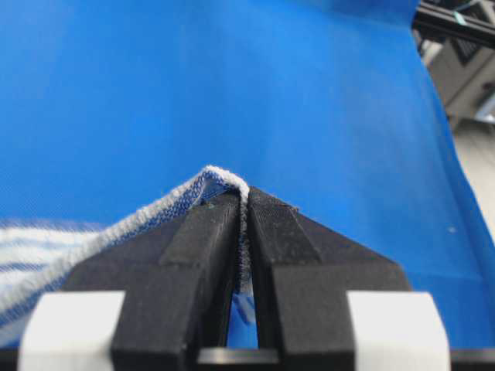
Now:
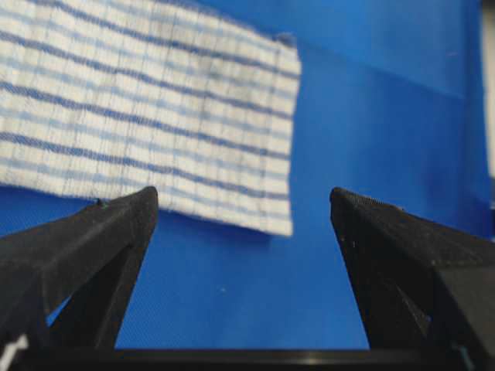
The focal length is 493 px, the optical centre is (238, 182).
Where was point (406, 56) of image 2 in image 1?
[405, 240]
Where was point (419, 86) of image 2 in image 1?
[428, 273]
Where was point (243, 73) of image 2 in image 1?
hidden
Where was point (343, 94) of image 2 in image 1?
hidden
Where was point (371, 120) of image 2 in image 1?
hidden
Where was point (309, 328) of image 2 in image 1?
out of view
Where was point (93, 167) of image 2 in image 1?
out of view
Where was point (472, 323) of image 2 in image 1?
on the gripper
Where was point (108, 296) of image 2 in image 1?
on the gripper
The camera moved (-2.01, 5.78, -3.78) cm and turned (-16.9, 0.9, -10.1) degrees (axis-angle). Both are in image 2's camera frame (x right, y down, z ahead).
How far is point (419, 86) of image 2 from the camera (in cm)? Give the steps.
Same point in image 1: (428, 273)
Lens distortion: small
Without the rotation = (428, 273) rotated by (16.9, -0.9, 10.1) degrees = (410, 157)
Shift in y = 157 - 86 = 71 px
Pixels from centre = 157 - 182 = -25 px
Depth = (focal length * move down - pixels from centre * move ahead) / shift = (493 * 5.78 - (-25) * (-3.78)) / 71 = (2849.54 - 94.5) / 71 = 2755.04 / 71 = 38.8 cm
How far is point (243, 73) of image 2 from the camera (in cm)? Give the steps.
Same point in image 1: hidden, so can't triangulate
Estimated depth ~ 30.2 cm
